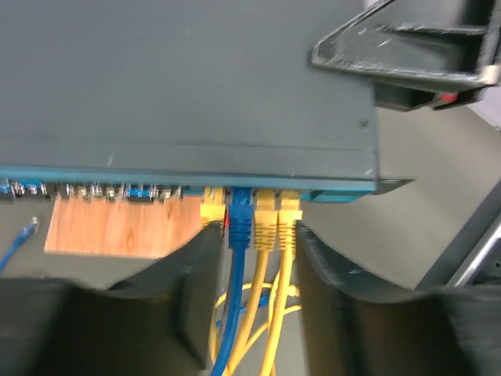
L/R offset to the switch at (188, 78) from the tips? Report lengths in centimeters. Use a full sentence. To be in line with the switch at (188, 78), the fingertips should slide 3.7 centimeters left.
On which side, left or right, of the fingers is the loose blue connector at (28, 229)? Use a full sentence. Relative to my fingers, the loose blue connector at (28, 229) is on my left.
Work out how far left or right the blue plug at (239, 221) is from the claw. Report lengths in centimeters. Use a full sentence. The side offset from the fingertips to the blue plug at (239, 221) works out to 0.9 centimeters left.
tool tip to the wooden board at (117, 227), distance please
Report lengths in centimeters. Use a full sentence. The gap between the jaw tips and the wooden board at (117, 227) is about 34.0 centimeters.
Would lining up on the sockets at (117, 190) mean heading right? True or false? false
